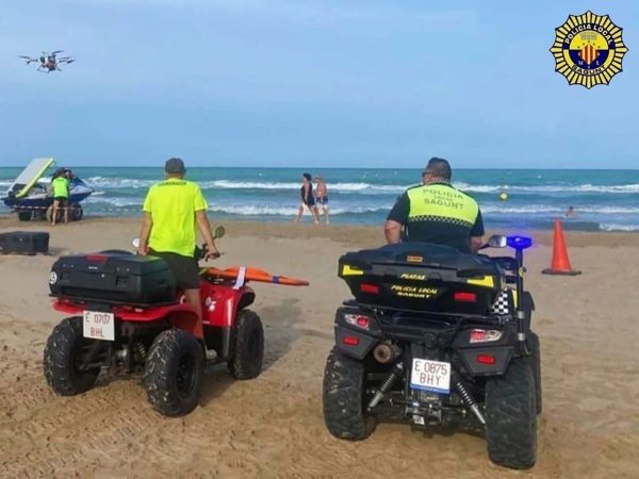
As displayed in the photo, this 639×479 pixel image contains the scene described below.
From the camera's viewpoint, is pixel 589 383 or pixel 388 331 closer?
pixel 388 331

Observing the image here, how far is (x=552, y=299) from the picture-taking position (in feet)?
33.1

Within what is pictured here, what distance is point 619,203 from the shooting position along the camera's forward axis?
1553 inches

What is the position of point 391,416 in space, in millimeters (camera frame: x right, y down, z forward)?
(463, 1141, 4840)

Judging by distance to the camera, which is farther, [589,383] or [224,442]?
[589,383]

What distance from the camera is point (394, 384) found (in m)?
4.52

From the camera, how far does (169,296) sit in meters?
5.09

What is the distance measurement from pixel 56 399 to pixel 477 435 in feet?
9.57

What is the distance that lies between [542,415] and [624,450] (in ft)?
2.53

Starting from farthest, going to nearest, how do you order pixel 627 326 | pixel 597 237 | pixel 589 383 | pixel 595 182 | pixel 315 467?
1. pixel 595 182
2. pixel 597 237
3. pixel 627 326
4. pixel 589 383
5. pixel 315 467

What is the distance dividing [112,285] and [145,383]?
676mm

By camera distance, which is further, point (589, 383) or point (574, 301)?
point (574, 301)

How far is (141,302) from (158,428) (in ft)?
2.66

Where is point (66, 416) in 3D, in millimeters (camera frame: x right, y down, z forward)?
(-1679, 1177, 4992)

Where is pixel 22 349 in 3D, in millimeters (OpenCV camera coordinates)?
(-2711, 1007, 6875)

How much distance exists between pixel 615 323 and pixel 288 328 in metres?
3.76

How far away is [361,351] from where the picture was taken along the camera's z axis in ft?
14.3

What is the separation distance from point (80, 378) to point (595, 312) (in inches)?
253

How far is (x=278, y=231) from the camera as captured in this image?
20.2 meters

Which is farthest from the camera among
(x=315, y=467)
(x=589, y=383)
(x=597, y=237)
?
(x=597, y=237)

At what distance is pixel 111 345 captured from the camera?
5273mm

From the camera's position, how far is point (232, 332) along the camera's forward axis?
19.4 feet

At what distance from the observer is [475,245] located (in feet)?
16.1
